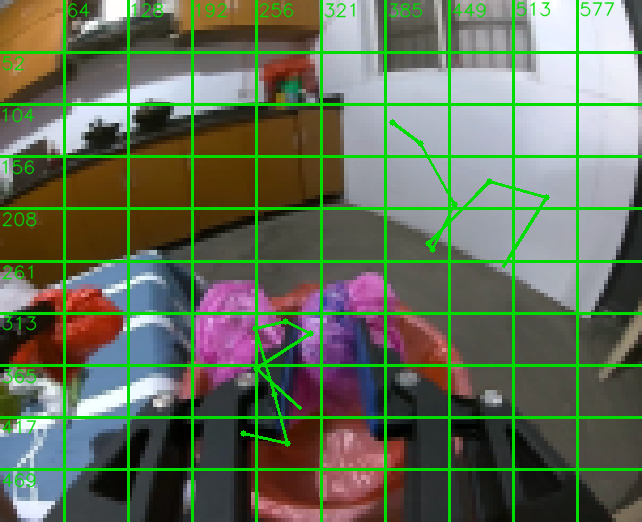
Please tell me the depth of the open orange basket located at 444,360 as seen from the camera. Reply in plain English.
The depth is 240 mm.
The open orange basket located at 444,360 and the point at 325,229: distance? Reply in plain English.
Looks like 1522 mm.
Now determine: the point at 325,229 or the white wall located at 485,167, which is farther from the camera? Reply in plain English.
Looks like the point at 325,229.
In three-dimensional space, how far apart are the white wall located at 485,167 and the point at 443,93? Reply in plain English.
Around 439 mm, point to point.
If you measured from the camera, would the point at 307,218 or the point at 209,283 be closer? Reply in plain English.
It looks like the point at 209,283 is nearer.
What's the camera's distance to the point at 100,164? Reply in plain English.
Maybe 1173 mm.
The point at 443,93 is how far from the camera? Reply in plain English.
It's 1123 mm away.
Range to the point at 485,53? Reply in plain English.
966 mm.
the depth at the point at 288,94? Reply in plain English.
Roughly 1864 mm from the viewpoint.
